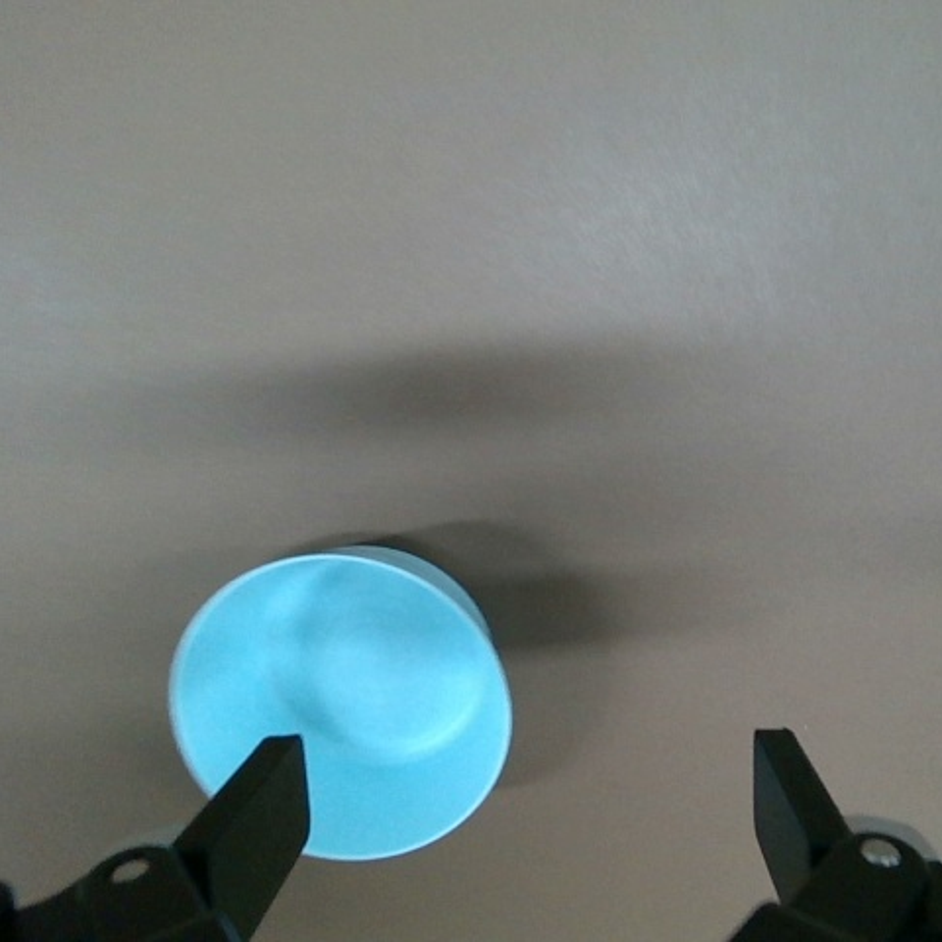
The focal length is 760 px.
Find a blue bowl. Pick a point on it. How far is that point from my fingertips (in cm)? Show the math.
Where the fingertips would meet: pixel (531, 750), depth ≈ 16.4 cm
Blue bowl: pixel (352, 648), depth ≈ 31.1 cm
Forward = object depth - fingertip depth = 31.1 - 16.4 = 14.7 cm
Right of the fingertips ≈ -8.4 cm
Down from the fingertips ≈ 1.2 cm
Distance = sqrt(forward^2 + right^2 + down^2) = sqrt(14.7^2 + (-8.4)^2 + 1.2^2) = 17.0 cm
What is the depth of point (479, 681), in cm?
31.1
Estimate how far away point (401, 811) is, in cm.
30.1
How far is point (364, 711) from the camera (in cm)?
31.7
